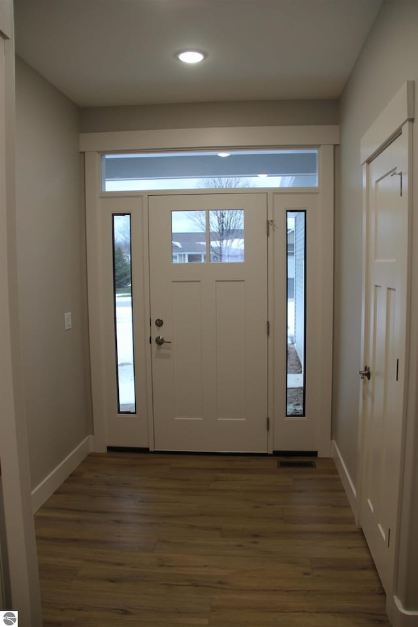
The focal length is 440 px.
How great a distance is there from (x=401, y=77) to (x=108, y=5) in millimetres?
1355

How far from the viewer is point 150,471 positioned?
3205 millimetres

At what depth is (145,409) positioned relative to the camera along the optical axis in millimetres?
3500

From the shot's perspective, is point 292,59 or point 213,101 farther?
point 213,101

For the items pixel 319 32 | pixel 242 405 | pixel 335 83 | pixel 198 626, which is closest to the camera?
pixel 198 626

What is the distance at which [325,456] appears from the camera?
340cm

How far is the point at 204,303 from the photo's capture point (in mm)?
3416

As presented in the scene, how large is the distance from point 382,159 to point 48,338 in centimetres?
219

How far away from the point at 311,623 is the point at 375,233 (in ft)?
5.68

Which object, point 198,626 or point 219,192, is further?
point 219,192

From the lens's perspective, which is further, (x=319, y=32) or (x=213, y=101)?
(x=213, y=101)

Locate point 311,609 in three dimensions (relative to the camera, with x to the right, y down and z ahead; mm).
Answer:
(439, 1268, 1885)

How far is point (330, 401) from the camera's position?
3355 mm

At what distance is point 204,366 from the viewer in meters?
3.45

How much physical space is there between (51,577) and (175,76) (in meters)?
2.91

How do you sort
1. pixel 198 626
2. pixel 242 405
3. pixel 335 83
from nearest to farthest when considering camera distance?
pixel 198 626 < pixel 335 83 < pixel 242 405

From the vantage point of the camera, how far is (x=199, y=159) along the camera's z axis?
11.1 ft

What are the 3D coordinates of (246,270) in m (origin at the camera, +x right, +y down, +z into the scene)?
(0.29, -0.33, 3.35)

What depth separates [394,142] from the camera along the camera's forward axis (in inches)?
70.6

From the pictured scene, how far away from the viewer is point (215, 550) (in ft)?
7.52

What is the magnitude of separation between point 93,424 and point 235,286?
159 cm

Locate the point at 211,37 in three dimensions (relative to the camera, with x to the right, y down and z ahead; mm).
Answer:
(12, -1453, 2312)

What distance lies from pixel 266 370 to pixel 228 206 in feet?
4.23
